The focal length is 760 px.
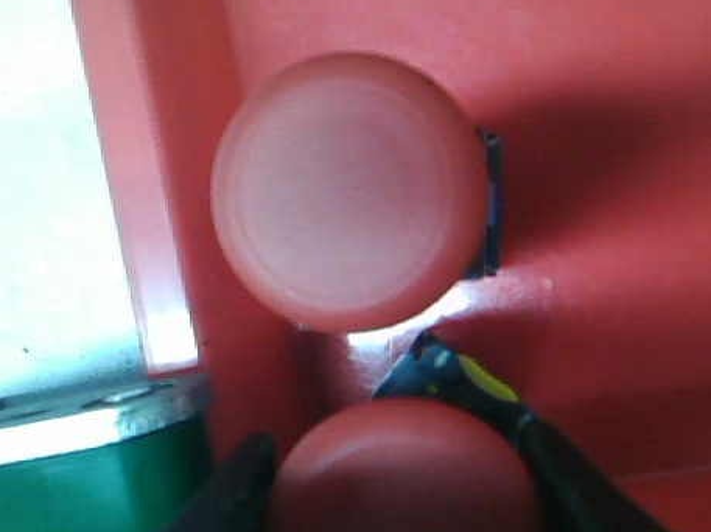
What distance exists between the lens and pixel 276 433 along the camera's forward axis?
0.553 ft

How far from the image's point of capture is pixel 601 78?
6.65 inches

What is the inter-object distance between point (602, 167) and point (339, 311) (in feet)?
0.297

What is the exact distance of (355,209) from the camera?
103 mm

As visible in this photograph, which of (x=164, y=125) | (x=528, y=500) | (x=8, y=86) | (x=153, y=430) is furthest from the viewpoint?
(x=8, y=86)

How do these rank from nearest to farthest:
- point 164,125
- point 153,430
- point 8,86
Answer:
point 153,430 → point 164,125 → point 8,86

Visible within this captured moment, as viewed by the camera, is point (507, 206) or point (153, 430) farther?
point (507, 206)

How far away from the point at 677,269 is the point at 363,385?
0.250 feet

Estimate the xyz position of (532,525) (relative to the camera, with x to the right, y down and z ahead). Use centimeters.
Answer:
(2.1, 3.1, 9.0)

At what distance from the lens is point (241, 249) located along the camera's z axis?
108 mm

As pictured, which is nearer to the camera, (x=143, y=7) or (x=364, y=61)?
(x=364, y=61)

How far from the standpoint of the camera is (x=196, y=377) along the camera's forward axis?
0.449ft

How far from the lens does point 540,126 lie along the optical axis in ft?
0.564

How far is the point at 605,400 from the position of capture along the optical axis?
17.0 cm

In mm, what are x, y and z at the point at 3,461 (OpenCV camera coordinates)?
(-55, 31, 124)

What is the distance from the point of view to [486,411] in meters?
0.111

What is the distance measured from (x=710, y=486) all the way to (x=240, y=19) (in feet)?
0.491

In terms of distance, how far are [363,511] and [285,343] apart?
0.309ft

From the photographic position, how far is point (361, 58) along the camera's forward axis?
4.09 inches

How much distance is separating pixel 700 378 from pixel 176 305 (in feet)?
0.374

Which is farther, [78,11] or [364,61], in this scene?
[78,11]

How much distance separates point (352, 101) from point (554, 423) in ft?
0.335

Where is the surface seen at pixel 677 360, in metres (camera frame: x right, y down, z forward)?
(0.071, 0.021, 0.167)
